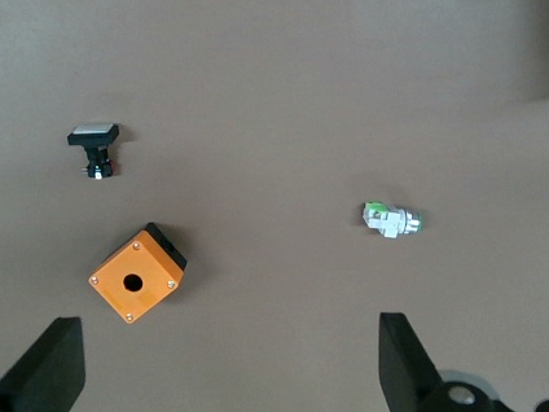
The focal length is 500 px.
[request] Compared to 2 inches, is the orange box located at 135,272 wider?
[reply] yes
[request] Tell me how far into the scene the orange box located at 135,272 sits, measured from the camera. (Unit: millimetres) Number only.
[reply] 557
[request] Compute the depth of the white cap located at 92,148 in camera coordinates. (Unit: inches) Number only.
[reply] 22.5
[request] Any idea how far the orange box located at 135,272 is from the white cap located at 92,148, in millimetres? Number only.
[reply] 148
